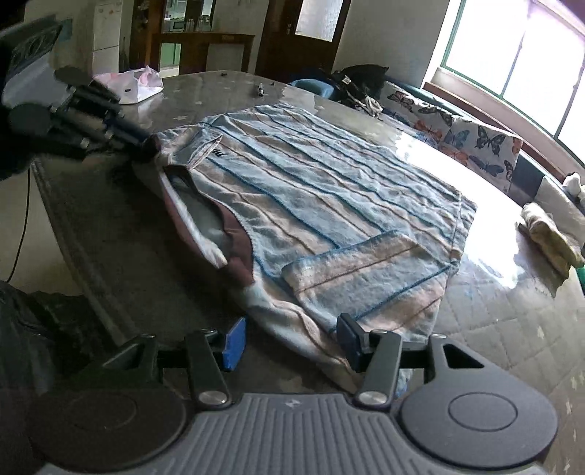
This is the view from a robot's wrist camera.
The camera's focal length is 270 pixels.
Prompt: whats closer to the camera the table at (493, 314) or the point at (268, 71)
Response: The table at (493, 314)

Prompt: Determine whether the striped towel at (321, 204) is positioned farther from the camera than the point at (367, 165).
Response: No

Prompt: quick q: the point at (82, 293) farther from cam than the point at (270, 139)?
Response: No

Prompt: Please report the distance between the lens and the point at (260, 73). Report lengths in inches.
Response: 102.0 inches

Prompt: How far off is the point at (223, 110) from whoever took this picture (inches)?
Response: 18.4 inches

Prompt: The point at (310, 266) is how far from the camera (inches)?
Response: 8.7 inches

